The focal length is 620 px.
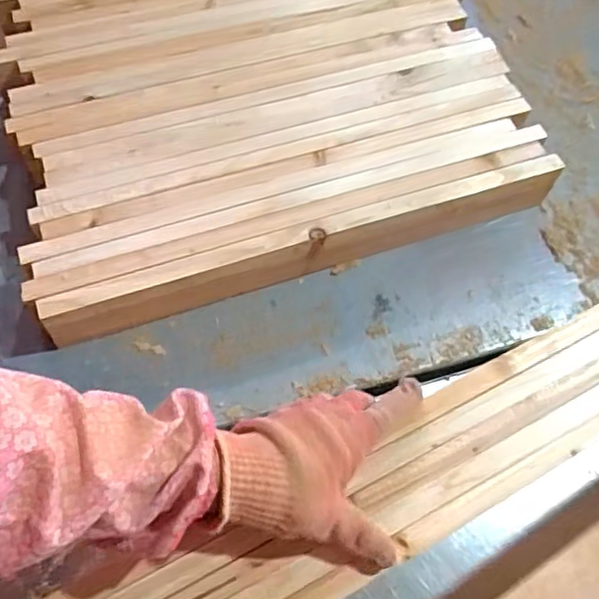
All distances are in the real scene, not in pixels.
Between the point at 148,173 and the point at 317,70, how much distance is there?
8.56 inches

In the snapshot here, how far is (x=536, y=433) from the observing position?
47.4cm

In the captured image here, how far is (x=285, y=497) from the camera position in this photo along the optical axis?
386mm

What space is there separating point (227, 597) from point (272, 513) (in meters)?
0.075

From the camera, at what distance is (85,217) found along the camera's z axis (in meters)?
0.546

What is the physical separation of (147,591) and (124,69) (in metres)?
0.484

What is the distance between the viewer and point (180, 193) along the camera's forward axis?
0.565 meters

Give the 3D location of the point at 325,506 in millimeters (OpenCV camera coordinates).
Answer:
(17, 134, 403)

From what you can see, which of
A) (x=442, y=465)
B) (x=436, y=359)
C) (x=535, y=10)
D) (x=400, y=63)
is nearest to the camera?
(x=442, y=465)

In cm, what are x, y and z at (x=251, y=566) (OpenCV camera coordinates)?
(-3.2, 18.0, 41.9)

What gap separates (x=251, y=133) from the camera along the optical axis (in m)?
0.607

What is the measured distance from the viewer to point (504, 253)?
636 millimetres

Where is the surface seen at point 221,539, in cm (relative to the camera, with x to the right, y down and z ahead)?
(-5.3, 16.4, 42.5)

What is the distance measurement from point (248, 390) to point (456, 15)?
1.618ft

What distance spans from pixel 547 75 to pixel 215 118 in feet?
1.349

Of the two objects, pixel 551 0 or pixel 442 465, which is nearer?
pixel 442 465

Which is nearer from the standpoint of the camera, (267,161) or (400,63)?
(267,161)

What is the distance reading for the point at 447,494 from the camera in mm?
451

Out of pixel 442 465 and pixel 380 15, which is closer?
pixel 442 465

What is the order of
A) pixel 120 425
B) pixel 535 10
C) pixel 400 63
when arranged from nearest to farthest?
pixel 120 425 → pixel 400 63 → pixel 535 10

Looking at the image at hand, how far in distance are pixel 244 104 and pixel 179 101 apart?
6.4 cm

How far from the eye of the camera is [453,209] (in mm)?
599

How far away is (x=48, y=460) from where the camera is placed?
12.05 inches
